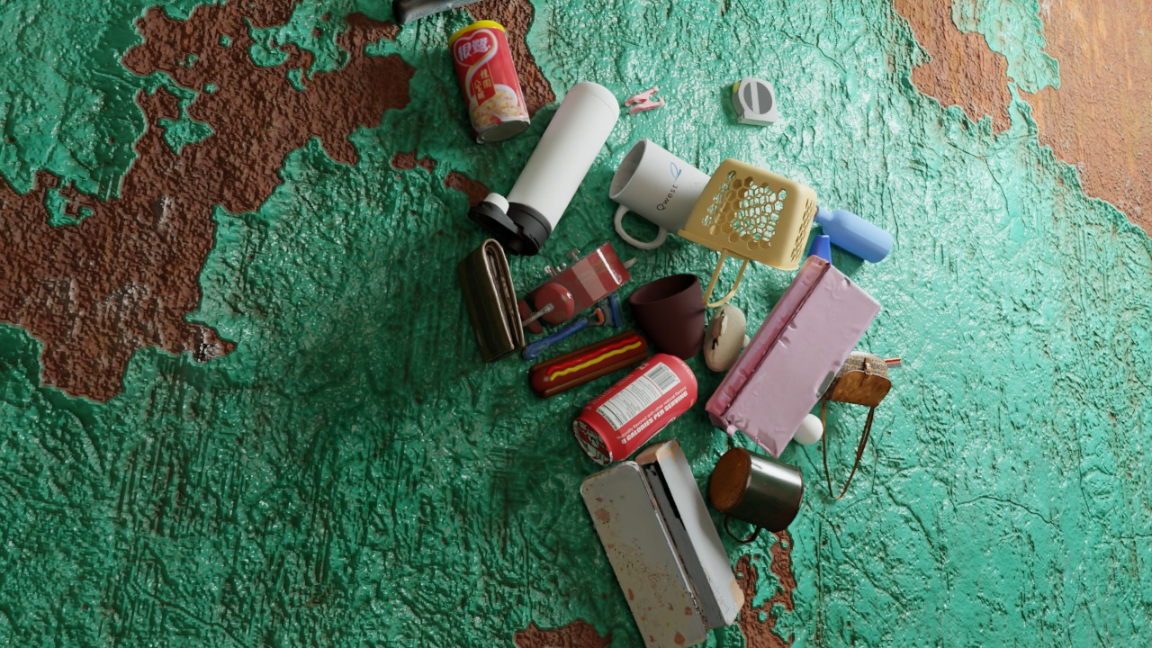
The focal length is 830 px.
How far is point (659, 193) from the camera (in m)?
0.971
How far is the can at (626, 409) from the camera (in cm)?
94.7
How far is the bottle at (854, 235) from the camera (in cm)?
114.2
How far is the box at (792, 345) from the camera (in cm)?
98.5
